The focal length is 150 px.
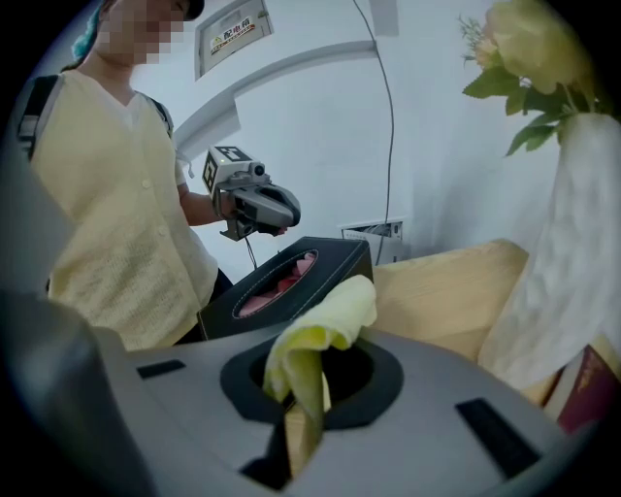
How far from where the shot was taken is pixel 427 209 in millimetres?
519

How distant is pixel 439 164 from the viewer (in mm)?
395

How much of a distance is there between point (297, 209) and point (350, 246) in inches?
3.43

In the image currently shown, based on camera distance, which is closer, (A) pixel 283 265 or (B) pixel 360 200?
(A) pixel 283 265

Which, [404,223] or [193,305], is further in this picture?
[404,223]

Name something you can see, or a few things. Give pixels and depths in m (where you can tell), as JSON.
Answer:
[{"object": "cloth", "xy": [325, 325]}, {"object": "box", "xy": [335, 257], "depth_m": 0.167}]

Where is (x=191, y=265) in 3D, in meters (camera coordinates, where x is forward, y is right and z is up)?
(0.216, -0.225, -0.033)

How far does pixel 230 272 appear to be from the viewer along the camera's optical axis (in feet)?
3.530

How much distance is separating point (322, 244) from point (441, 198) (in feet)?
1.809

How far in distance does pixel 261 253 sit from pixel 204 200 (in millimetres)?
676

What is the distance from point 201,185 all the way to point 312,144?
0.780m

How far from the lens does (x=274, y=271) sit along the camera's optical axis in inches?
7.24

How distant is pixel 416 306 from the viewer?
6.78 inches

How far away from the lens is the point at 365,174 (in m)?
0.558

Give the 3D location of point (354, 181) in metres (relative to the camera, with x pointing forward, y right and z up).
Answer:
(0.580, 0.162, 0.281)

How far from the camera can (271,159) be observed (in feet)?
1.927

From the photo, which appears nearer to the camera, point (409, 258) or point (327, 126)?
point (327, 126)

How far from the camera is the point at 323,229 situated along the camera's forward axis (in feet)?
2.321
